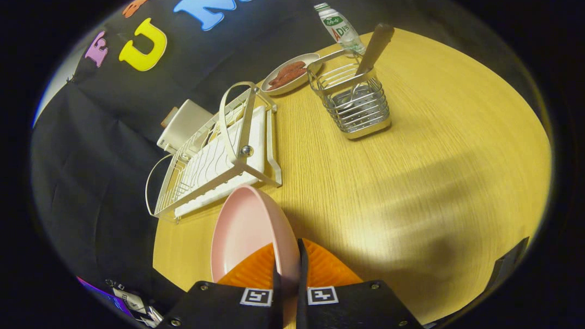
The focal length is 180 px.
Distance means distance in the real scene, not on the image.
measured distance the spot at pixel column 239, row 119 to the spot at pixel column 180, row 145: 0.234 m
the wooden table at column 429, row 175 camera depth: 0.154 m
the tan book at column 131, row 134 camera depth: Not in this picture
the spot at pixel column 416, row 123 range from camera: 0.200 m
